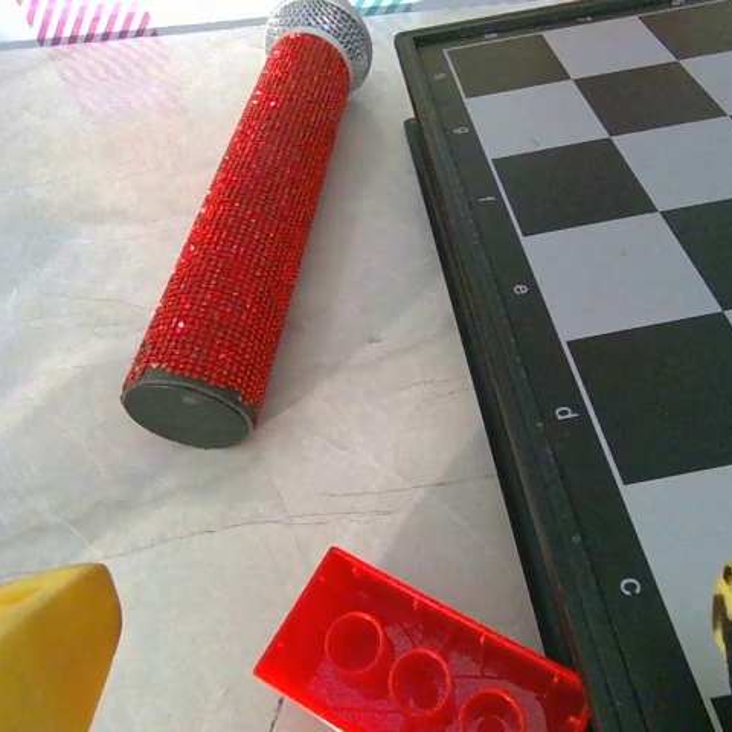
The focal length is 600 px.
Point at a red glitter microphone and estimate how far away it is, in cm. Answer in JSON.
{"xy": [252, 229], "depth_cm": 19.7}
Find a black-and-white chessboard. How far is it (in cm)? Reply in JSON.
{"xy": [717, 244], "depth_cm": 16.2}
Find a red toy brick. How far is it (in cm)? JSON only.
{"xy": [366, 641], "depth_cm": 13.0}
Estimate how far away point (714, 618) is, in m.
0.093
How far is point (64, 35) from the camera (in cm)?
41.5
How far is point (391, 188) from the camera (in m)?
0.261
